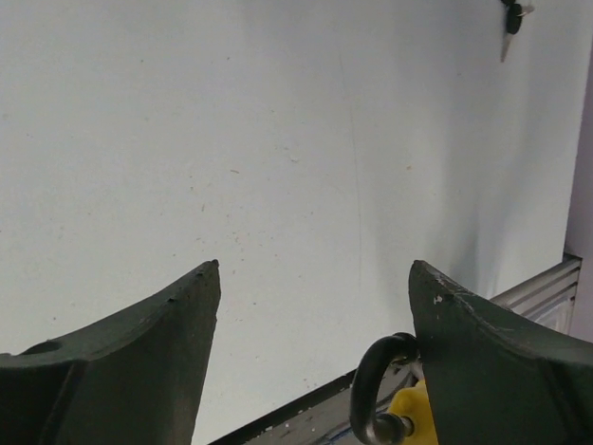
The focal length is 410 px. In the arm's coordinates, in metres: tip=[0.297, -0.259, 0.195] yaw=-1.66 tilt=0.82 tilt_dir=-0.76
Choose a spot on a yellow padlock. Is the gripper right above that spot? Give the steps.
Yellow padlock: pixel (408, 407)
Going straight down, the gripper lands at: (175, 191)
Offset right in the picture ≈ 0.021 m
Offset up in the picture ≈ -0.049 m
Picture right, in the arm's axes = (cos(yaw), sin(yaw)) = (cos(-1.66), sin(-1.66)) = (-0.089, -0.996)
Picture up, in the arm's axes = (-sin(yaw), cos(yaw)) = (0.996, -0.089)
Move = offset right × picture right + offset up × picture up = 0.021 × (-0.089, -0.996) + (-0.049) × (0.996, -0.089) = (-0.051, -0.017) m
New position = tip + move = (0.297, -0.259) + (-0.051, -0.017) = (0.246, -0.276) m
Length of the move = √((-0.051)² + (-0.017)²) = 0.054 m
Lined up (within 0.02 m)? 0.054 ≥ 0.02, so no
